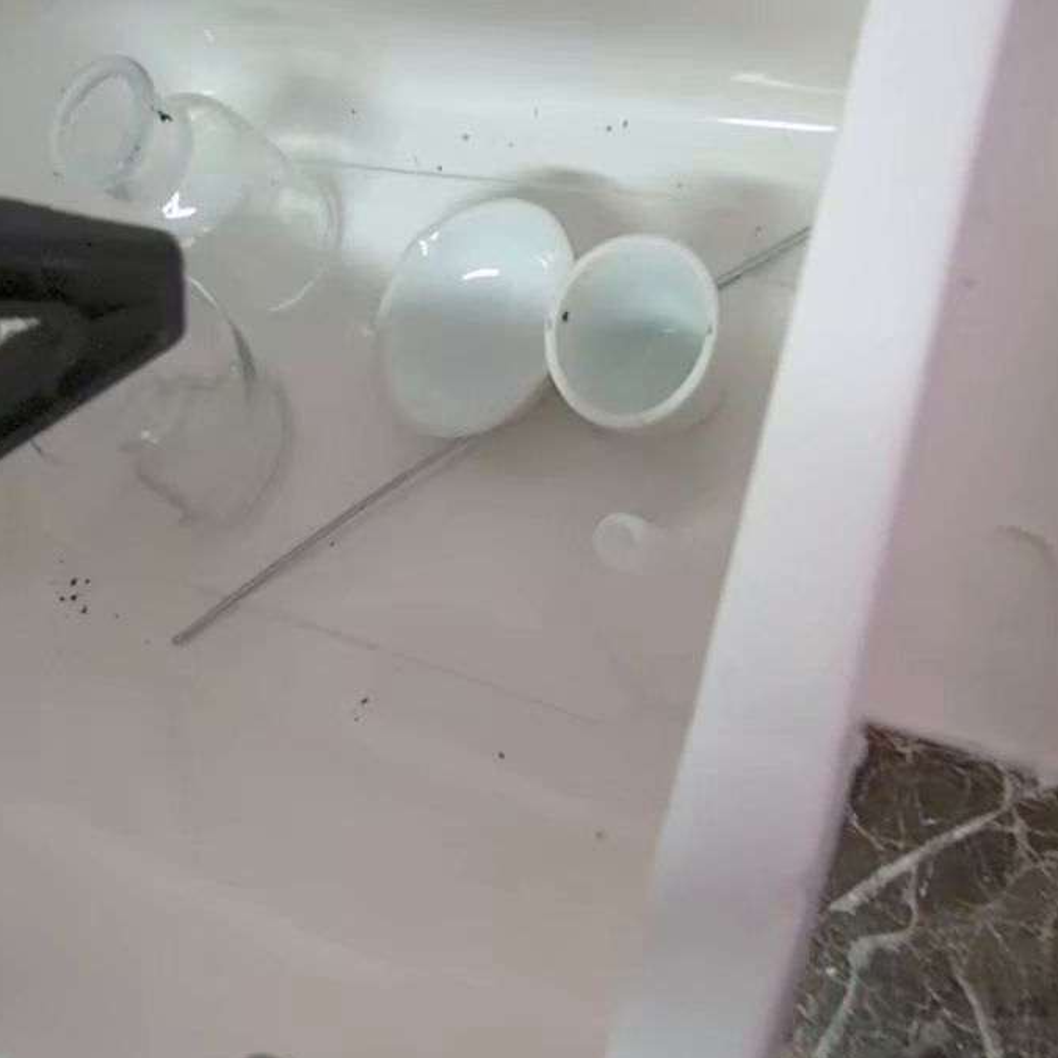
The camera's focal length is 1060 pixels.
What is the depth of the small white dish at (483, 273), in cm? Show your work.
Physical size ≈ 6.6 cm
Edges: (443, 436), (495, 199)
Size in the image = √((495 - 443)² + (436 - 199)²) = 243 px
Depth = focal length · physical size / size in the image = 1060 · 6.6 / 243 = 28.8 cm
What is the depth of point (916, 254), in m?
0.093
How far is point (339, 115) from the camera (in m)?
0.342
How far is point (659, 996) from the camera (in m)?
0.090
